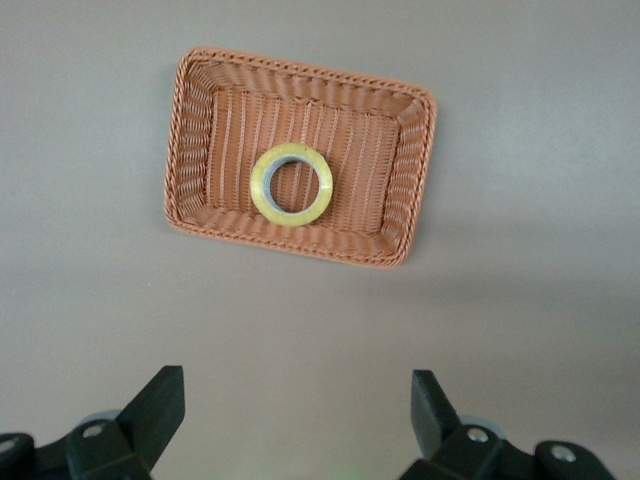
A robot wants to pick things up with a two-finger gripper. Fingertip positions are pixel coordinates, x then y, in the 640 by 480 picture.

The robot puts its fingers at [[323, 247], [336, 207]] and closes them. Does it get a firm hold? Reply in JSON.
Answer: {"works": false, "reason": "misses"}

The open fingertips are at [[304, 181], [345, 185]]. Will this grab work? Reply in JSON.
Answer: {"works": true}

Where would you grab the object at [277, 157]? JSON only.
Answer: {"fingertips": [[285, 138], [290, 168]]}

